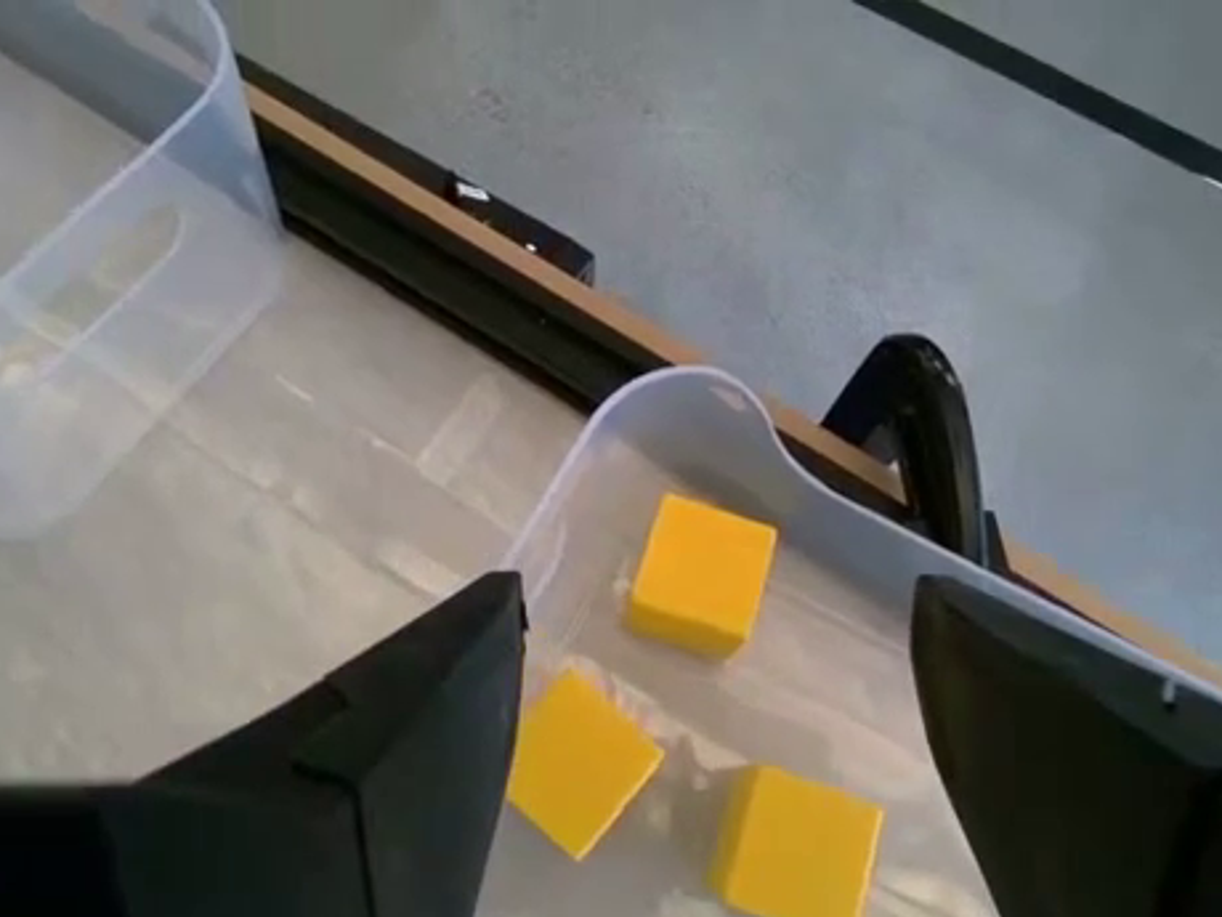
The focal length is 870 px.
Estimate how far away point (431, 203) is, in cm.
25.8
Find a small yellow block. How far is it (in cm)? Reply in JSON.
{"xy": [800, 833], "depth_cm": 18.9}
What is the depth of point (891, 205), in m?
1.317
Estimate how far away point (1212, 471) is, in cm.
119.7
